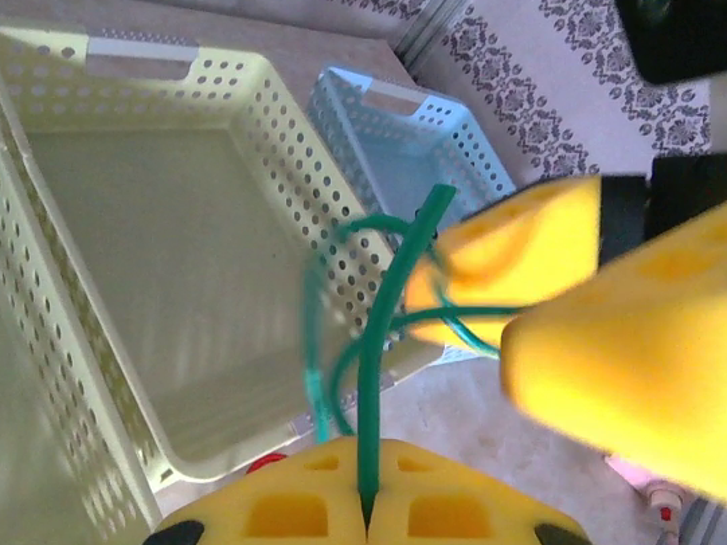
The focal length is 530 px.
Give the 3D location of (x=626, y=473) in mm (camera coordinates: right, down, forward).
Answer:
(267, 203, 530)

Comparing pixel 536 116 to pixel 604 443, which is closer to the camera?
pixel 604 443

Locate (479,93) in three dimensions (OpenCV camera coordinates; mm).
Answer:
(171, -266, 782)

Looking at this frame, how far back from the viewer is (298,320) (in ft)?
1.358

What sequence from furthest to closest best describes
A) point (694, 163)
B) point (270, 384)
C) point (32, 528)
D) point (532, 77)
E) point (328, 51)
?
point (532, 77) > point (328, 51) > point (270, 384) > point (32, 528) > point (694, 163)

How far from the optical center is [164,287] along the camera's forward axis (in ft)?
1.195

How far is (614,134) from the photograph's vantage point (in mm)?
665

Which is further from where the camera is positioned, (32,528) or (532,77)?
(532,77)

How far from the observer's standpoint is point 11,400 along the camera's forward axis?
278mm

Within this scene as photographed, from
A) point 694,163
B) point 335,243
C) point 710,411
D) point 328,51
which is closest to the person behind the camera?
point 710,411

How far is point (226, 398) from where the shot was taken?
346mm

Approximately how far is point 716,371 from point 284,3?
0.677 metres

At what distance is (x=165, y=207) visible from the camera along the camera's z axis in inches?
15.79

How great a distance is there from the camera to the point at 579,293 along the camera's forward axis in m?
0.083

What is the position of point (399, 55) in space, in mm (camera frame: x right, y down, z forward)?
(57, -339, 826)

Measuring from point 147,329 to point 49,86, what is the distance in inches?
6.90

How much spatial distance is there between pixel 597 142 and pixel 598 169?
34 millimetres

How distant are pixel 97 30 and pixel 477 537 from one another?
0.386 m

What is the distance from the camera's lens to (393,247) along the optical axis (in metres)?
0.409

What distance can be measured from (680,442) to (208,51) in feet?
1.333

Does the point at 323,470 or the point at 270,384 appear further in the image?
the point at 270,384

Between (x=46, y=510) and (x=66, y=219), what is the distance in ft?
0.598

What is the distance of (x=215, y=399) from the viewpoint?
13.44 inches
